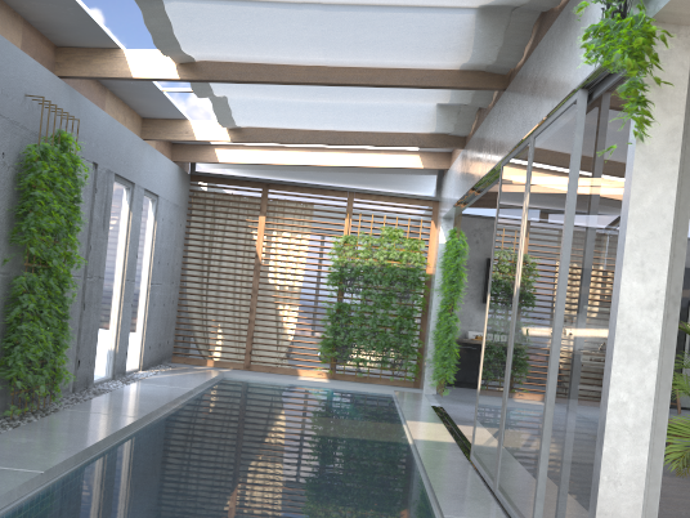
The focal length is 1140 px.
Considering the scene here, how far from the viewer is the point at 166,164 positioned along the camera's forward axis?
16.5 m

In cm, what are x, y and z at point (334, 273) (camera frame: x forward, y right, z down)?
(1844, -17, 24)

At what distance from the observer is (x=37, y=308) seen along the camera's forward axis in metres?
9.67

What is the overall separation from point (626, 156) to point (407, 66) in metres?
5.10

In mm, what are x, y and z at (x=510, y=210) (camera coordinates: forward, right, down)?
(9455, 1371, -398)

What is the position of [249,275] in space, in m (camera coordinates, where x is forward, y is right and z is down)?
(18.73, -1.57, 0.27)

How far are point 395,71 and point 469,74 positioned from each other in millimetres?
684

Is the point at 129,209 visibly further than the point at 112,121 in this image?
Yes

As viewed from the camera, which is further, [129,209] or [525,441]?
[129,209]

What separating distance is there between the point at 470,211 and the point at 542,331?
13352 mm

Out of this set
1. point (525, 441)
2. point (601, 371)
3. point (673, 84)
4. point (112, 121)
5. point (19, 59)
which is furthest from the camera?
point (112, 121)

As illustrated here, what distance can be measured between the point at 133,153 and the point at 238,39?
4868mm

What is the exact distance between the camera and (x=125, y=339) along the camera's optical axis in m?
14.7

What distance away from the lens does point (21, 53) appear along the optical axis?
9.39m

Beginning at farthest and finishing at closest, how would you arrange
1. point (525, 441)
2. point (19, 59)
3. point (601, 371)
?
point (19, 59) → point (525, 441) → point (601, 371)

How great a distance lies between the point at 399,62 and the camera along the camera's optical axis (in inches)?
410

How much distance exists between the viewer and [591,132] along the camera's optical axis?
6743mm

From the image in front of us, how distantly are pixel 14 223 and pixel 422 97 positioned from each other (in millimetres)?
4537

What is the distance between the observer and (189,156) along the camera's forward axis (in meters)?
17.4

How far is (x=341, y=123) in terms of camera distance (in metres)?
13.9

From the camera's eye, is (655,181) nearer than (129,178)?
Yes

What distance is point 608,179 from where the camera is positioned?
6.11 meters

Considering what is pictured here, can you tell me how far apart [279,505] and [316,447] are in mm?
3038
